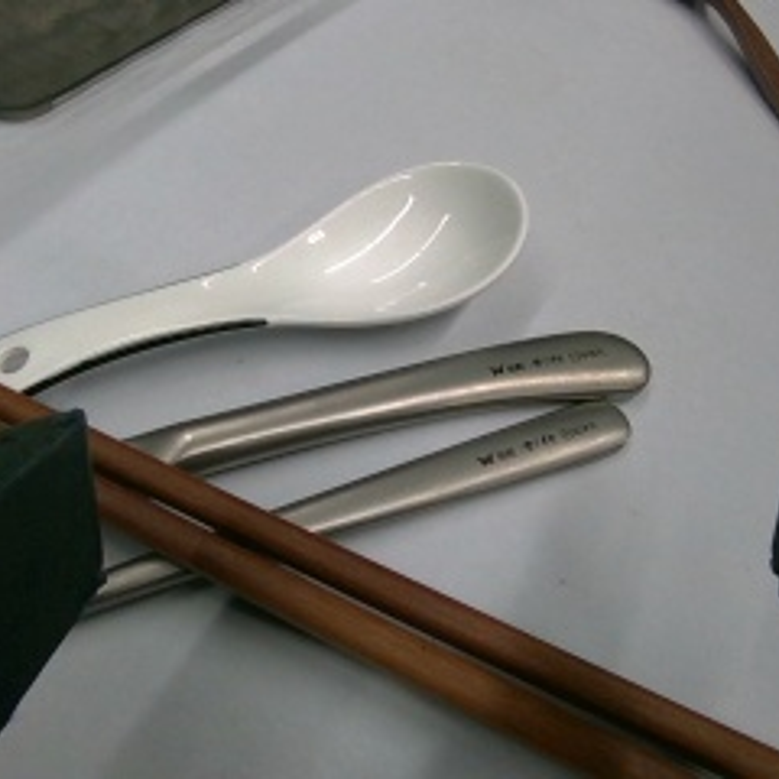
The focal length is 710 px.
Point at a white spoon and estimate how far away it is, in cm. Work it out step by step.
Position in the image: (400, 254)
Opposite edges: (0, 382), (523, 207)
Span in pixels = √((523 − 0)² + (382 − 207)²) = 552 px
Physical span ≈ 11.7 cm
Distance = focal length × physical span / span in pixels = 710 × 11.7 / 552 = 15.0 cm
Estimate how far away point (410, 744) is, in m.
0.11
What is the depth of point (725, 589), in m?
0.14
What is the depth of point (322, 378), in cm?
15.5
